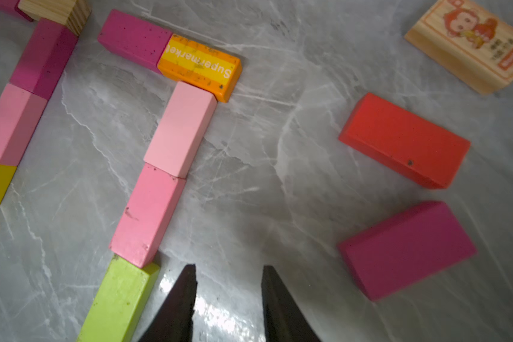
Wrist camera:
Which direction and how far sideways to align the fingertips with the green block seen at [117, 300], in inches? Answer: Estimate: 2.9 inches left.
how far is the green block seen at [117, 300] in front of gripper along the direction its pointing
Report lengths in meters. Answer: Something like 0.017 meters.
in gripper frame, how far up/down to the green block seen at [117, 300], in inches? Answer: Go 1.8 inches down.
